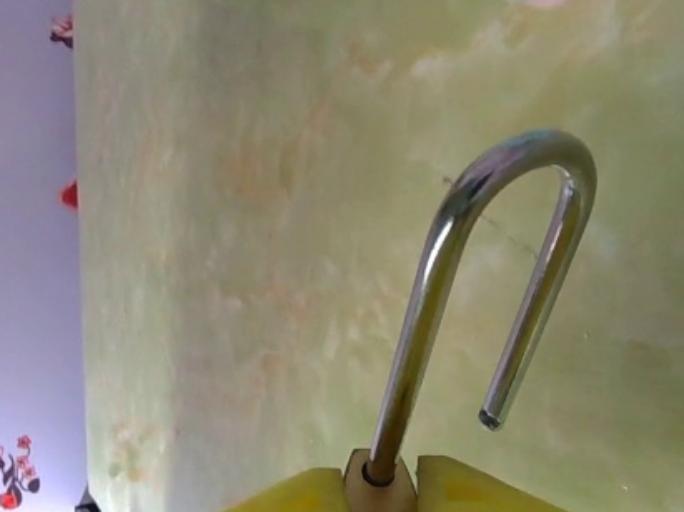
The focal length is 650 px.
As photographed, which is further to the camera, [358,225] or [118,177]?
[118,177]

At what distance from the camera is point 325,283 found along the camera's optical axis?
21.4cm

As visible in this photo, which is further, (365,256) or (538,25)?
(365,256)

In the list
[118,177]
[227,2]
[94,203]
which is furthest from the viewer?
[94,203]

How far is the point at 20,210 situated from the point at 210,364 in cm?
45.1

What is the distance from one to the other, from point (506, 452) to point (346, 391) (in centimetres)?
6.9

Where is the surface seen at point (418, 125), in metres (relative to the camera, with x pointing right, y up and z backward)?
(0.020, 0.034, -0.168)

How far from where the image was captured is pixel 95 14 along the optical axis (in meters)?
0.531

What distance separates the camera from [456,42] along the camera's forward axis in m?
0.154

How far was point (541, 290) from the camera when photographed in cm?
10.2

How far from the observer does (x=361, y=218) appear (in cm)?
19.3

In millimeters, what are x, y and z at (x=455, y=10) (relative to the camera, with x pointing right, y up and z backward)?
(27, 59, -154)

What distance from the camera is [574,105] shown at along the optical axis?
0.125 meters

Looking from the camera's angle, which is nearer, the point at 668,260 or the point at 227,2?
the point at 668,260

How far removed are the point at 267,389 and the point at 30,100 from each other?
551 mm

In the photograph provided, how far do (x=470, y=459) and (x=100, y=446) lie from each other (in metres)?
0.482

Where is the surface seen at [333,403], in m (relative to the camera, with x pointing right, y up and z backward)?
(-0.003, -0.048, -0.212)

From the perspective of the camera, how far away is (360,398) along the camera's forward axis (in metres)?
0.197

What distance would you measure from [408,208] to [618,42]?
0.233ft

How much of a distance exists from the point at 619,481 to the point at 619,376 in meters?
0.020

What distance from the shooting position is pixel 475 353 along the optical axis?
0.501ft

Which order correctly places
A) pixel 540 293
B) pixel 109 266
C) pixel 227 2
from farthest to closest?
pixel 109 266, pixel 227 2, pixel 540 293

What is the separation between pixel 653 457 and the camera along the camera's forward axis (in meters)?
0.113
